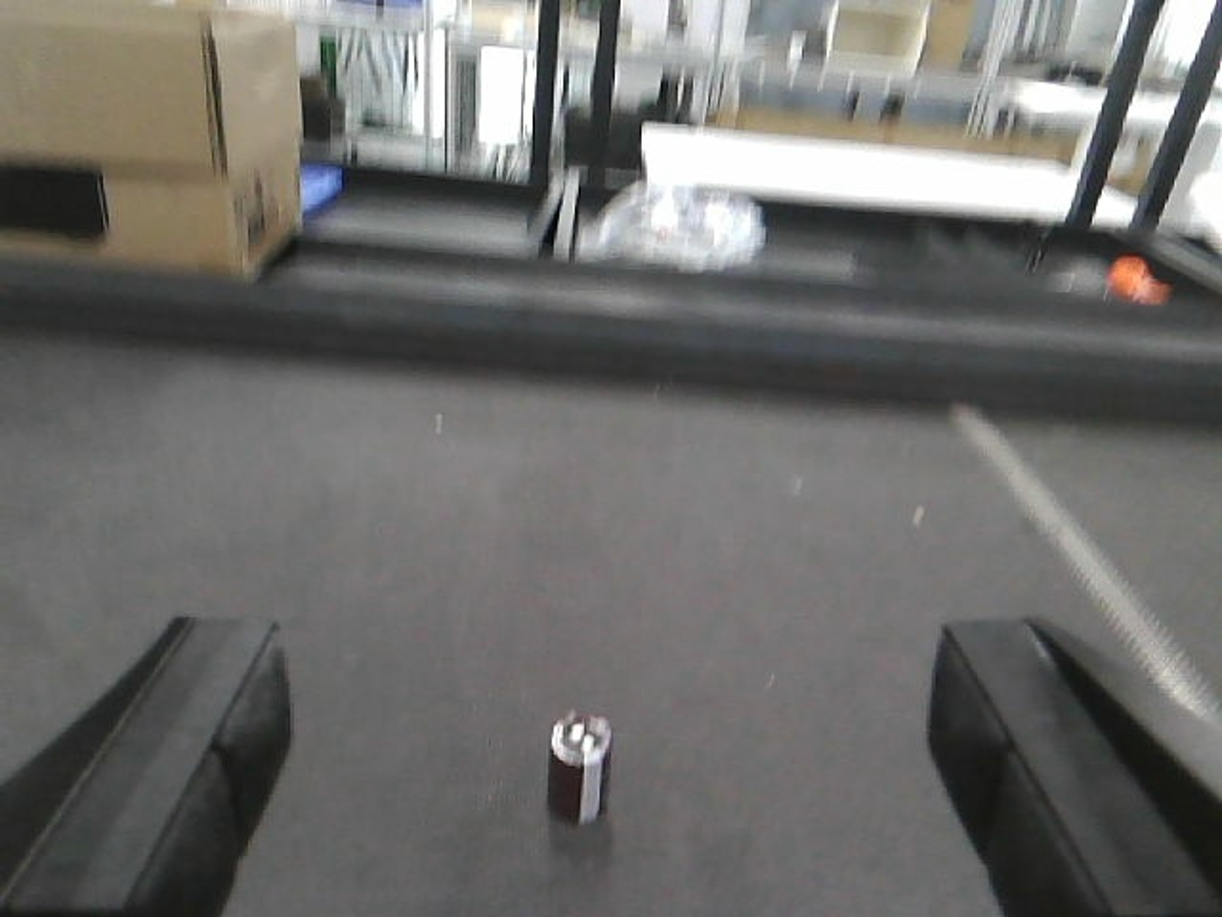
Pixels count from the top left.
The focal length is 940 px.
- What translation vector, in cm, points from the camera to the cylindrical capacitor? Axes: x right, y down, z forward.
= [-1.2, 15.9, 44.3]
